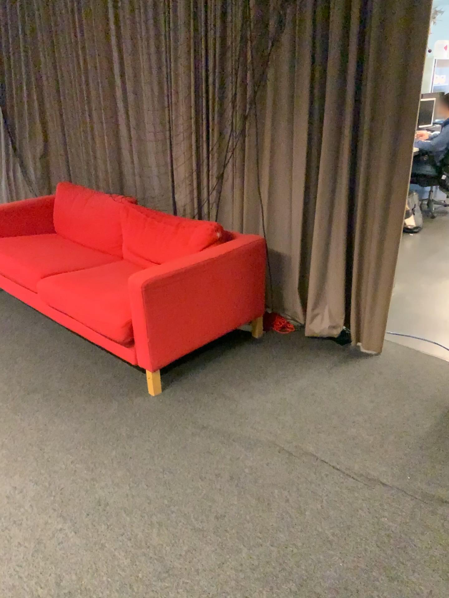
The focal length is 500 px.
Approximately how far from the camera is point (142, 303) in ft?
7.73

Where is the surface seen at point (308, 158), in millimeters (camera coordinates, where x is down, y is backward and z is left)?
(-736, -2752, -469)

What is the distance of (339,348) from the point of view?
294 cm

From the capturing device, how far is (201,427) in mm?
2289

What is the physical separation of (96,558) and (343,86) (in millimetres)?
2348

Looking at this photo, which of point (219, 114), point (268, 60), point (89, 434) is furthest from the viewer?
point (219, 114)

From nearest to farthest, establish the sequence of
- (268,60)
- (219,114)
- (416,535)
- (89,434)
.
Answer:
(416,535) → (89,434) → (268,60) → (219,114)

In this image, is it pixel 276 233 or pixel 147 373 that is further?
pixel 276 233

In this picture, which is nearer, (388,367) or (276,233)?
(388,367)

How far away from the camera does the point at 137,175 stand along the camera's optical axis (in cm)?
385

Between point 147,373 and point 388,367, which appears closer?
point 147,373

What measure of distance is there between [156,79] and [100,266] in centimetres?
134

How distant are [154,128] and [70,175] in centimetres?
127

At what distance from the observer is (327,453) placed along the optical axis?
211cm

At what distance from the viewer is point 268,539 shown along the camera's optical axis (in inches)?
67.6

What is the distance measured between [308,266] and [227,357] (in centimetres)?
72

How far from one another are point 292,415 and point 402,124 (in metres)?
1.49

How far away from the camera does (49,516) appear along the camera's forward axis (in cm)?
183

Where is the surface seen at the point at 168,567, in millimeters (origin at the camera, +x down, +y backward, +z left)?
(901, -1636, 180)

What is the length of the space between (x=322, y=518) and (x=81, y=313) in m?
1.55

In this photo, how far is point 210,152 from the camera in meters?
3.14

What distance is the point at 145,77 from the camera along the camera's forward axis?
3465mm

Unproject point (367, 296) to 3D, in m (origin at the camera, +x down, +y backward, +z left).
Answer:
(0.02, -2.75, -0.79)
